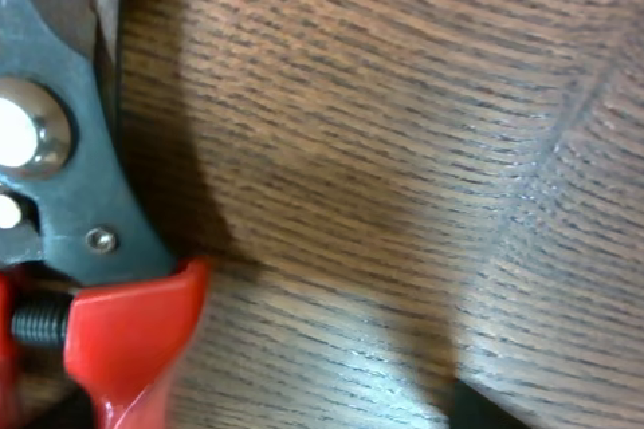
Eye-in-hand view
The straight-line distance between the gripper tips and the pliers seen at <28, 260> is 2.2 inches.
